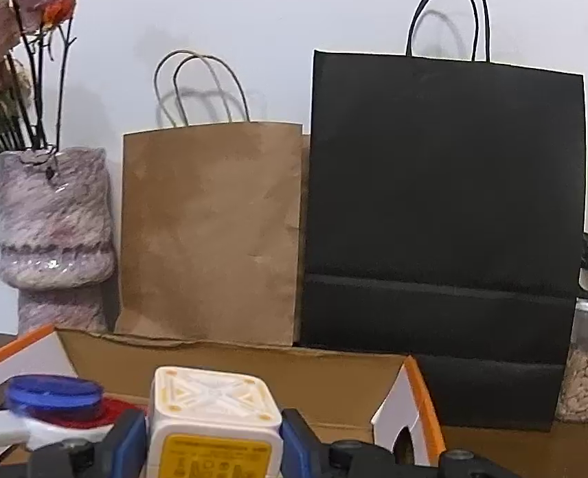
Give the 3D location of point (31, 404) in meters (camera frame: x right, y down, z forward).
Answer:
(-0.157, 0.099, 0.267)

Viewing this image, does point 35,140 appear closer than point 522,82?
No

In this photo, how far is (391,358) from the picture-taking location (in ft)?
1.332

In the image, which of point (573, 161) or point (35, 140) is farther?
point (35, 140)

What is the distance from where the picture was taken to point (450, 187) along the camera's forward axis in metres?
0.422

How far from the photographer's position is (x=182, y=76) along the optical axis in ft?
1.819

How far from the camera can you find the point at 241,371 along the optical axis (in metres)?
0.422

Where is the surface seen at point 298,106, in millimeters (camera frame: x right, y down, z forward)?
(8, -144, 541)

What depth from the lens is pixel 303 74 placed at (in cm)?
53.6

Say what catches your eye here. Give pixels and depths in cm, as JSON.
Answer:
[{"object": "blue disc", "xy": [52, 394], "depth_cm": 27.8}]

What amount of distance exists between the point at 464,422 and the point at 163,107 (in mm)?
459

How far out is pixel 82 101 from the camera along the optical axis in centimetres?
57.5

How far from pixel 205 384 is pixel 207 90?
1.528 ft

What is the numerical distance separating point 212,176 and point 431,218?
8.45 inches

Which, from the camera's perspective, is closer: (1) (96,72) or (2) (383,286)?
(2) (383,286)

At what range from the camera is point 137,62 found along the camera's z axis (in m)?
0.560

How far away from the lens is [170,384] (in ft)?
0.457

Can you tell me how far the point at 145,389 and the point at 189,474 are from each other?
0.340 meters
